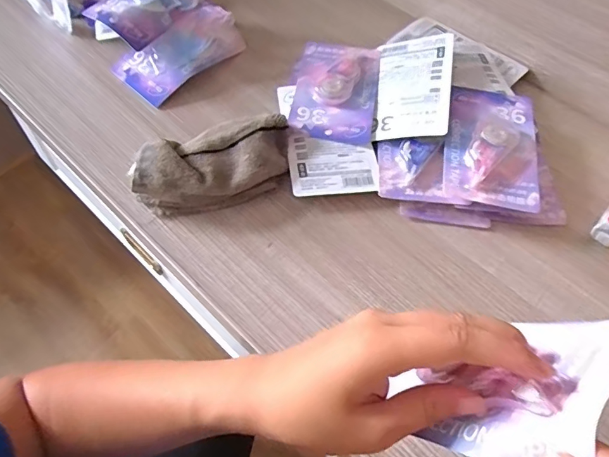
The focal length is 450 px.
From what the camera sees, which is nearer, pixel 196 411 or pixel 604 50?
pixel 196 411

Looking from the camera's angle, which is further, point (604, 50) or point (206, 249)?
point (604, 50)

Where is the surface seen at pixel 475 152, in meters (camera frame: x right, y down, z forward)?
(0.176, -0.078, 0.467)

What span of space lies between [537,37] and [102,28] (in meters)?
0.532

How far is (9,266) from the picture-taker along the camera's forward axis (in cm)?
134.1

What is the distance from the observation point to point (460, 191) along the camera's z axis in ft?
1.508

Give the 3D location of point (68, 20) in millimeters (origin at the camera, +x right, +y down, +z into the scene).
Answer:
(-317, -278, 588)

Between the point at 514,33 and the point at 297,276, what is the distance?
42.5 cm

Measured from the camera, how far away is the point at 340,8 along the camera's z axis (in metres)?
0.802

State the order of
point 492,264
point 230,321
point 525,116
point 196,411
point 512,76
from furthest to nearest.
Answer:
point 512,76
point 525,116
point 492,264
point 230,321
point 196,411

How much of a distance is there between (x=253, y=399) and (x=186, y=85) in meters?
0.427

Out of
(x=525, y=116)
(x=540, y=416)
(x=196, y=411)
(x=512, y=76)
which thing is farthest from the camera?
(x=512, y=76)

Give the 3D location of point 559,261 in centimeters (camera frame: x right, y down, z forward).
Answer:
(25.5, 3.3, 45.7)

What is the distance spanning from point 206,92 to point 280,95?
0.098 m

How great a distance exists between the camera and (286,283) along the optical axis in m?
0.424

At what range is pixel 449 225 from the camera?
0.475 m

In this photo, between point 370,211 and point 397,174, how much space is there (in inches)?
2.05

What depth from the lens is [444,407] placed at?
0.217 metres

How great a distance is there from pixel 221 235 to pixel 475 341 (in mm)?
291

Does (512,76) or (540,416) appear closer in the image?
(540,416)

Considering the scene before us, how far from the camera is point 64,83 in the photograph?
57.8cm

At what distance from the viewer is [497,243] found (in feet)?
1.539

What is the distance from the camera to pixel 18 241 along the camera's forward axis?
1345mm
